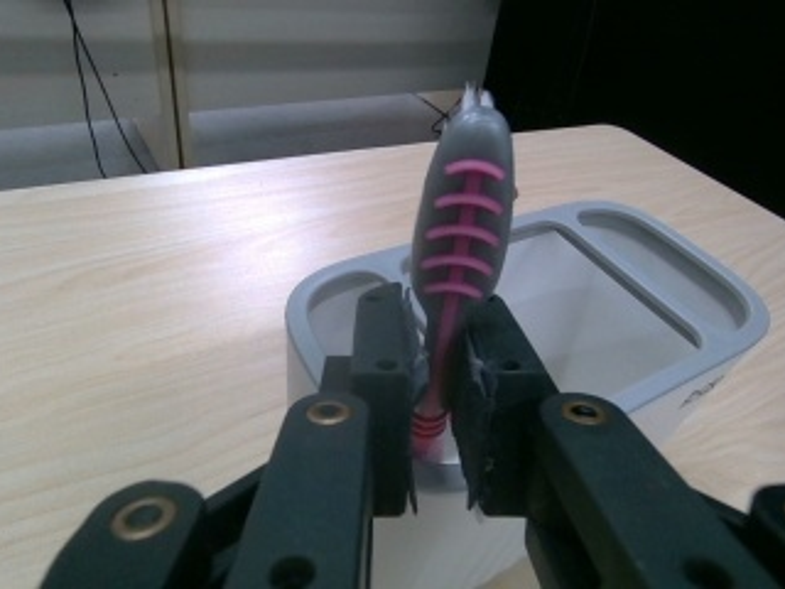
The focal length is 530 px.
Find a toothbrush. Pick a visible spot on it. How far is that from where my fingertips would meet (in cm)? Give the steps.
Where the fingertips would meet: at (421, 330), depth ≈ 11.4 cm
Toothbrush: at (459, 241), depth ≈ 8.7 cm
Ahead = object depth − fingertip depth = 8.7 − 11.4 = -2.7 cm
Right of the fingertips ≈ 0.4 cm
Down from the fingertips ≈ -1.6 cm
Total distance = √(ahead² + right² + down²) = √((-2.7)² + 0.4² + (-1.6)²) = 3.2 cm
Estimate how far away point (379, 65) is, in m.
1.588
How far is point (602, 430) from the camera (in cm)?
6.6
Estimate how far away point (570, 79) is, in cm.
127.5
